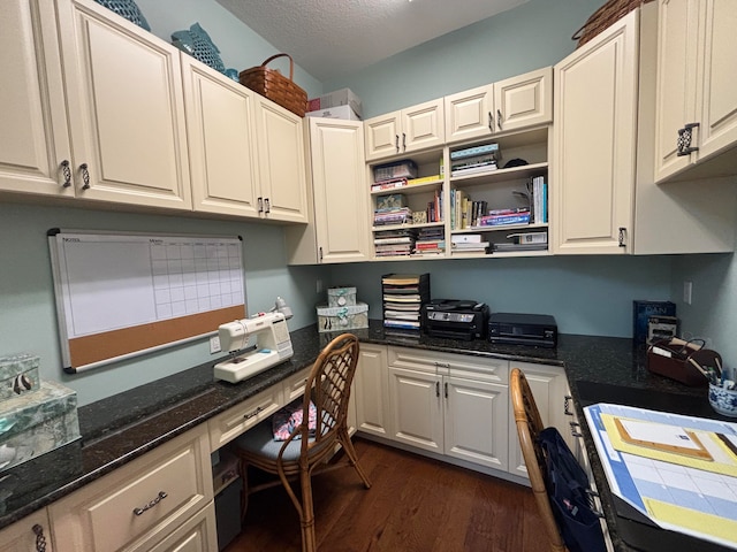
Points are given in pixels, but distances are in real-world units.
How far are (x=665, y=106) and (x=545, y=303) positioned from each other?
1.19m

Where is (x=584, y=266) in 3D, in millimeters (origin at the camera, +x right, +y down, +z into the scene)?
(1376, -62, 1879)

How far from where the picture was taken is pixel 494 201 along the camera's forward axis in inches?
81.3

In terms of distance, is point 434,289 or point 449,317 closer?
point 449,317

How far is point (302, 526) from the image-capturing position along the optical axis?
1351 mm

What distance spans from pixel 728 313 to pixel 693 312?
1.09ft

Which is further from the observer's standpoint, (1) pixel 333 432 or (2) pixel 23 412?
(1) pixel 333 432

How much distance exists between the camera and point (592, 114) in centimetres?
145

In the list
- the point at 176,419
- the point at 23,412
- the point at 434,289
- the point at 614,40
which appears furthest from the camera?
the point at 434,289

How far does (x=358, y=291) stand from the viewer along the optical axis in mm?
2686

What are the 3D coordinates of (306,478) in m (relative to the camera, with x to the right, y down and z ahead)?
(-0.29, 0.94, 1.37)

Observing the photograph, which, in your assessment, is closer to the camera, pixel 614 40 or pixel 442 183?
pixel 614 40

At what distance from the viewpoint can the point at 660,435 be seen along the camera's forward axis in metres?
0.89

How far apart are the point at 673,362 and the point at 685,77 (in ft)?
3.56

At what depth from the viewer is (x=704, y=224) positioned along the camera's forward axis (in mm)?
1205

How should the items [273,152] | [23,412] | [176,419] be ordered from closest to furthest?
[23,412], [176,419], [273,152]

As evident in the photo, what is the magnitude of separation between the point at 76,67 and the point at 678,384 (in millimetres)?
2568

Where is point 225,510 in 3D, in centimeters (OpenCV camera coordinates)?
(-71, 115, 145)

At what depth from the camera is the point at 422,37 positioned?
2150 mm

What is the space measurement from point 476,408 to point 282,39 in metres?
2.83

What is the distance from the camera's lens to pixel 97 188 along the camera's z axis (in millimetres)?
1061

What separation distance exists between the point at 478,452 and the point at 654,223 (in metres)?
1.53

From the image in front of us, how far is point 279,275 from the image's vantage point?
222 centimetres
